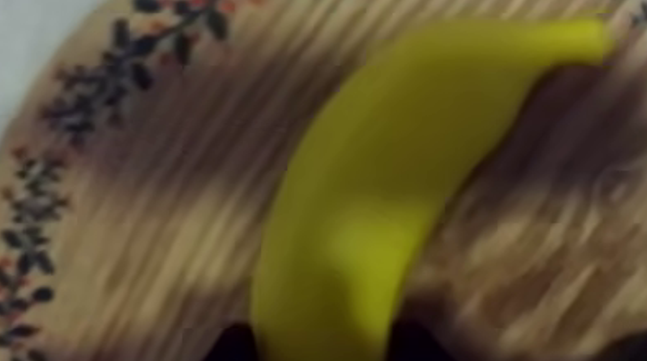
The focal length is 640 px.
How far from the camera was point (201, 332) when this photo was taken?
0.18 m

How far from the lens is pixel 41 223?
0.17 meters

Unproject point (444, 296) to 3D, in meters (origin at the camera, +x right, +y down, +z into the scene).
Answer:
(0.034, 0.033, 0.177)

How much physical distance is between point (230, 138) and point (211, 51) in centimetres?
2.4

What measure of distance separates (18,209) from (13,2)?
0.07 meters

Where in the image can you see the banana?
[394, 178]

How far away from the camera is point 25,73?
0.18 m

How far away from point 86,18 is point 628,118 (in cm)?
15.1

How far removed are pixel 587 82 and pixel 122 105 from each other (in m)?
0.13

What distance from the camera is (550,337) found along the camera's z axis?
17.6 centimetres

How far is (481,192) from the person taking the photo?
0.561ft

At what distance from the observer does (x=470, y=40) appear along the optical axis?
14.6cm

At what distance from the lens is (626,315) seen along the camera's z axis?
0.17 metres

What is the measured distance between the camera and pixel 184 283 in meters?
0.18

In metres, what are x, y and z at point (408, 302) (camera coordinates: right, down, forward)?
(0.024, 0.035, 0.178)
